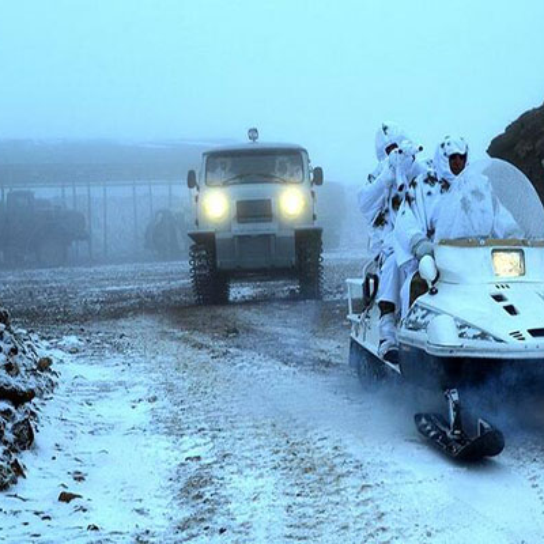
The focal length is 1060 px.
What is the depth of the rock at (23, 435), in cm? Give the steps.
Edges: (23, 418), (23, 450)
Real size ≈ 19.1 cm
Size in the image = 450 − 418 = 32 px
Depth = focal length × real size / size in the image = 1060 × 19.1 / 32 = 632.7 cm
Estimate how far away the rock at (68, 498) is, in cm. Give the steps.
Edges: (59, 494), (81, 498)
Real size ≈ 11.5 cm
Size in the image = √((81 − 59)² + (498 − 494)²) = 22 px
Depth = focal length × real size / size in the image = 1060 × 11.5 / 22 = 554.1 cm
